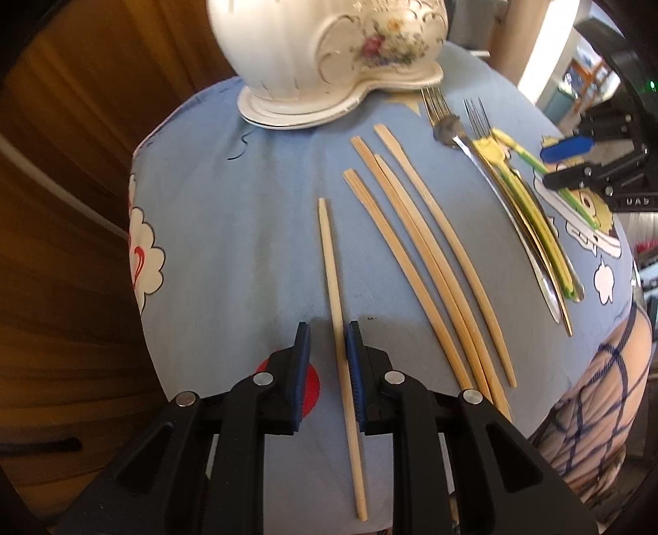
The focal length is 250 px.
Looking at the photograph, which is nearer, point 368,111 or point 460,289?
point 460,289

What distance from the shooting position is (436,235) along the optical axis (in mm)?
140

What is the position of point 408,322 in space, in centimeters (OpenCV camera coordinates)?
(4.4, 2.8, 12.7)

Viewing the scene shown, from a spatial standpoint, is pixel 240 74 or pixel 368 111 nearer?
pixel 240 74

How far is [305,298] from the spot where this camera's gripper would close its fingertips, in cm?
2.2

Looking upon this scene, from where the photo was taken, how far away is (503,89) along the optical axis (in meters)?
0.182

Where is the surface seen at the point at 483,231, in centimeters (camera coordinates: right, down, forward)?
(10.0, -2.4, 13.8)

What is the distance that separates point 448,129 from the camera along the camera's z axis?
0.155m

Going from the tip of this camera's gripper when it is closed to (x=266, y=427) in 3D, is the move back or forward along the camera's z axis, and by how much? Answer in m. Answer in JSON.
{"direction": "back", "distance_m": 0.066}

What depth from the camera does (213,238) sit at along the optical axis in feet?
0.471

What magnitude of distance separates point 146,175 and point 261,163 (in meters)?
0.102

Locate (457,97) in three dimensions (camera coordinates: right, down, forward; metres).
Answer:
(0.126, -0.165, 0.176)

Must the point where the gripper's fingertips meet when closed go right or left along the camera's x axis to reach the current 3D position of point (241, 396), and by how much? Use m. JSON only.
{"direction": "left", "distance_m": 0.026}

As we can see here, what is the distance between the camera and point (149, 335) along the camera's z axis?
13.3 cm

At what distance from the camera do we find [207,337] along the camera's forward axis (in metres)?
0.129

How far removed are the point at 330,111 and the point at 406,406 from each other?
16.8 centimetres

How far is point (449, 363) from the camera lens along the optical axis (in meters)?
0.119

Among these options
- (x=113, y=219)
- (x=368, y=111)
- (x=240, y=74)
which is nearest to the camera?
(x=240, y=74)

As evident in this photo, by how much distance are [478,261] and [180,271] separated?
0.184 metres

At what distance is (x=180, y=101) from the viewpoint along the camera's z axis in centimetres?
27.2

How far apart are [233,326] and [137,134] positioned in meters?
0.367

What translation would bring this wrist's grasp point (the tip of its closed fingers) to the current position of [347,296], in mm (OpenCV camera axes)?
(12, -21, 2)

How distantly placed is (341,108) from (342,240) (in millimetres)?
93

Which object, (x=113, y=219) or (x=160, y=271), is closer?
(x=160, y=271)

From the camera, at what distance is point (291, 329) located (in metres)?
0.129

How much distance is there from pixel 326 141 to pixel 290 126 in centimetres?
2.8

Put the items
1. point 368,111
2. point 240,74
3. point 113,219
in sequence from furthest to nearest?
point 113,219 > point 368,111 > point 240,74
